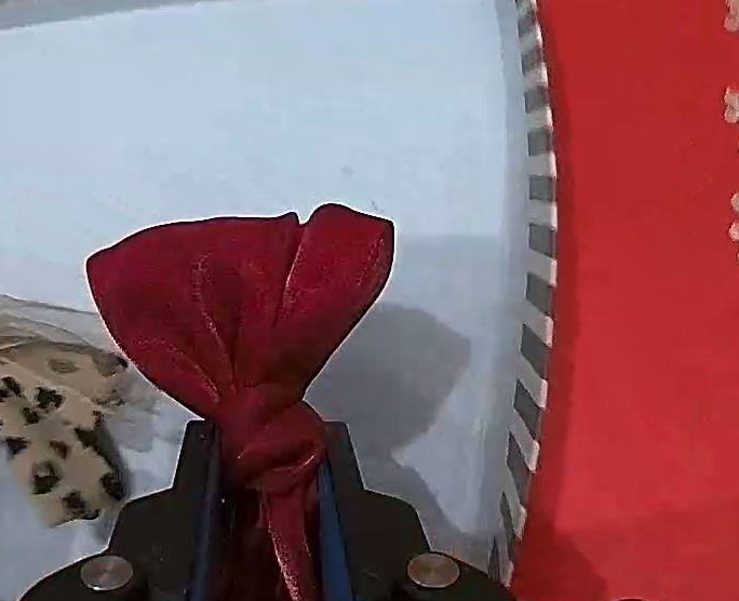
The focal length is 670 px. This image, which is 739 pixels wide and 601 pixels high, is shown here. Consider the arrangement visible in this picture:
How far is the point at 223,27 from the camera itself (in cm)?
21.8

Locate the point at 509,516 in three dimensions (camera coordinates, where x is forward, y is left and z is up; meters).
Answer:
(0.125, -0.028, -0.042)

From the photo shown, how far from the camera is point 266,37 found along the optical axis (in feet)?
0.700

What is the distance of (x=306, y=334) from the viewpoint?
0.381 feet

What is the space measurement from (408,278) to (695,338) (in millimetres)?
81

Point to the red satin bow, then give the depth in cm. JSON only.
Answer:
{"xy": [247, 308], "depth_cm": 12.2}

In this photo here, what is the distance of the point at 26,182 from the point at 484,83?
0.158 m

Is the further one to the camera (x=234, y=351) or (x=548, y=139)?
(x=548, y=139)

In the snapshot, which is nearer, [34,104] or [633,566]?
[633,566]

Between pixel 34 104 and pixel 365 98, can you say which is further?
pixel 34 104

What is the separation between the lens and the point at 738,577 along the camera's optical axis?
141 mm

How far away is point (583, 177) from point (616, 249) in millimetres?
23

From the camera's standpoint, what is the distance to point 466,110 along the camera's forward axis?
19.3cm

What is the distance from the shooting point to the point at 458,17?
0.205m

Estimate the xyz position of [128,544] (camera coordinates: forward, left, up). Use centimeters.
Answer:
(8.2, 3.1, -3.3)

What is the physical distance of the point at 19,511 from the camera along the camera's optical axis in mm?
168

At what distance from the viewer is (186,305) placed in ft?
0.405

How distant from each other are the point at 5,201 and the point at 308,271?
0.484ft
